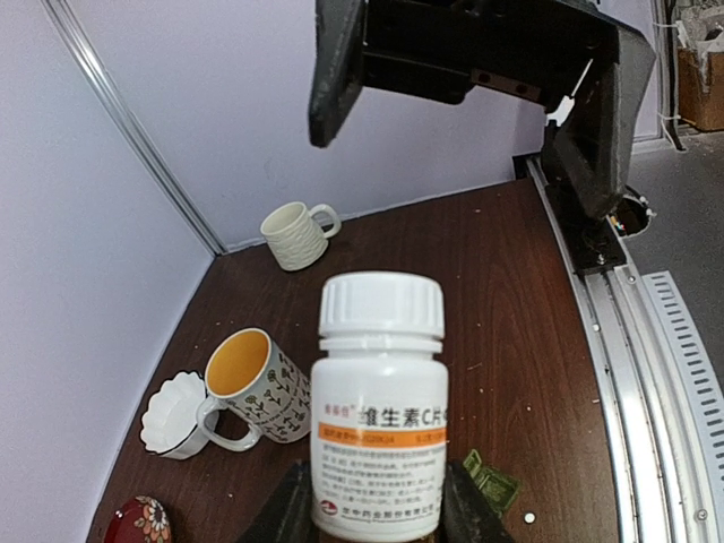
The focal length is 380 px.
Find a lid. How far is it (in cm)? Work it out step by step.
Position in the image: (378, 302)
Edge pixels: (322, 303), (443, 306)
Size in pixels = √((443 − 322)² + (306 − 303)²) = 121 px
True size ≈ 2.8 cm
Depth = focal length × true size ÷ size in pixels = 380 × 2.8 ÷ 121 = 8.8 cm
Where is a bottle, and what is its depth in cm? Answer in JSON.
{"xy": [378, 385], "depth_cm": 7.5}
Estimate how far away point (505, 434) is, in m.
0.333
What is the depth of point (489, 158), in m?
0.652
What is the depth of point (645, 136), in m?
0.547
